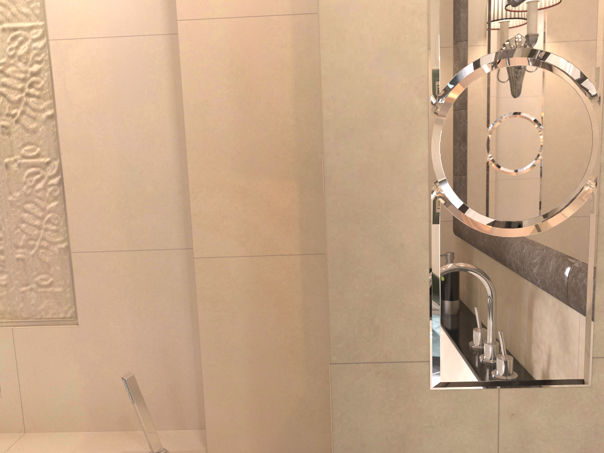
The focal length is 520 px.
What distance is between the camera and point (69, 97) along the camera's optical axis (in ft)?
5.14

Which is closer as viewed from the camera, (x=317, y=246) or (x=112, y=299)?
(x=317, y=246)

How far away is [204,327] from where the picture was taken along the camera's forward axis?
1499mm

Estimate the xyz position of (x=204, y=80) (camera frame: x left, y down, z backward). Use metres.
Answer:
(0.26, -0.39, -1.40)

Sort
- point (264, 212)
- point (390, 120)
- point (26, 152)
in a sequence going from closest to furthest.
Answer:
point (390, 120) < point (264, 212) < point (26, 152)

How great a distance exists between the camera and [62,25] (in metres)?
1.54

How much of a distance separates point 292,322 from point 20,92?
3.55ft

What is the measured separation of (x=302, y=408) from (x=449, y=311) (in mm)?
958

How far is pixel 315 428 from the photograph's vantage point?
1.53 m

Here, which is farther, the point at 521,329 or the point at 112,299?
the point at 112,299

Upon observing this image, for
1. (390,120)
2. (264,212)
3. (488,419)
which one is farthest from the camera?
(264,212)

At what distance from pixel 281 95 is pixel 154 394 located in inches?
40.7

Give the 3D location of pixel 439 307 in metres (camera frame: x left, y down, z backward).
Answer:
(-0.18, 0.10, -0.68)

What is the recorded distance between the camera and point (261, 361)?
1.51m

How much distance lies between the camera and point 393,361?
27.5 inches

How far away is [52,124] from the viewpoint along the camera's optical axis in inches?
63.3

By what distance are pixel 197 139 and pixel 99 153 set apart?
370 millimetres

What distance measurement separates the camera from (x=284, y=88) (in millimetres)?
1395

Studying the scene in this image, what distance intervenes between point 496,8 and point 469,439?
56cm

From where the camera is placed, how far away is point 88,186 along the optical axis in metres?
1.60

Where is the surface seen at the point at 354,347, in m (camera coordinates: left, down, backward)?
(-0.07, 0.16, -0.70)

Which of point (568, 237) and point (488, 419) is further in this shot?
point (488, 419)

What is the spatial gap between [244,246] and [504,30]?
0.97 metres
